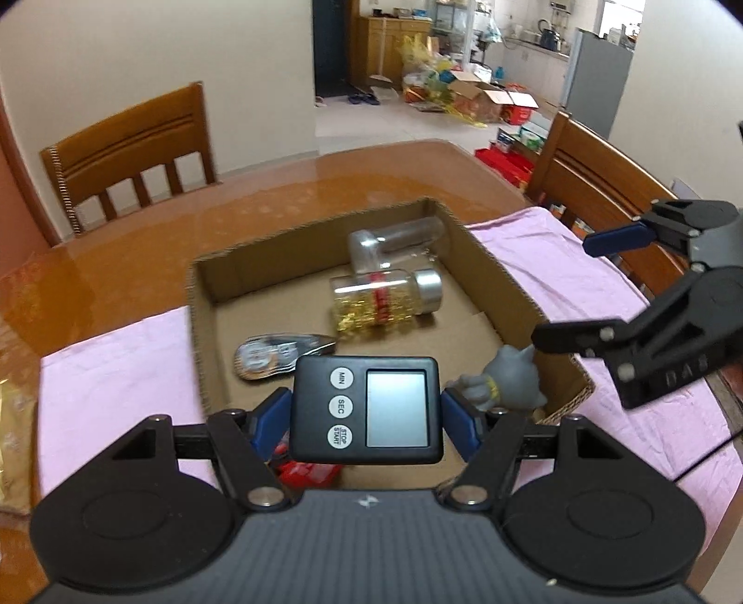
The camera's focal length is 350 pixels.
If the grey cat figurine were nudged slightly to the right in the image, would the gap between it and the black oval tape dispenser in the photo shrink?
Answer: no
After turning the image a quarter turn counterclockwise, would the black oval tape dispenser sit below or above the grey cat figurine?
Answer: below
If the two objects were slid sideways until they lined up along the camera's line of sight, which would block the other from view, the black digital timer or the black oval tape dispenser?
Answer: the black digital timer
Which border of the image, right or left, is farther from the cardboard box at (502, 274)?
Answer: left
